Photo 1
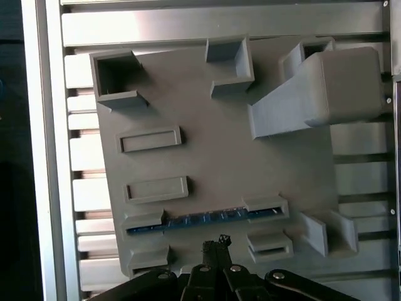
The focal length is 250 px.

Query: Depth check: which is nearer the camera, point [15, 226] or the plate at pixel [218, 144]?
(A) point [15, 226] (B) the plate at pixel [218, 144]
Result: B
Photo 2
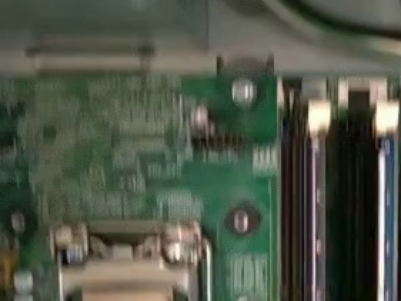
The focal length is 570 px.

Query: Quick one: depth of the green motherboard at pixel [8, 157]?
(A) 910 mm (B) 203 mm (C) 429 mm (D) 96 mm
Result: B
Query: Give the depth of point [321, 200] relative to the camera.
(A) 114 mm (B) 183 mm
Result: B
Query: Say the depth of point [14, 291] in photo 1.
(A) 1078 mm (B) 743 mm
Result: A
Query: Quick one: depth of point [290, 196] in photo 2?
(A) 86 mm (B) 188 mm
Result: B
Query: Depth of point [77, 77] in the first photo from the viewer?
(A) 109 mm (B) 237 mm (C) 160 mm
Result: B
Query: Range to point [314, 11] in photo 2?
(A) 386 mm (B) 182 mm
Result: B
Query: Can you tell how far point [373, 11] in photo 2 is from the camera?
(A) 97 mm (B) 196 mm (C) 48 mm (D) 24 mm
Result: B
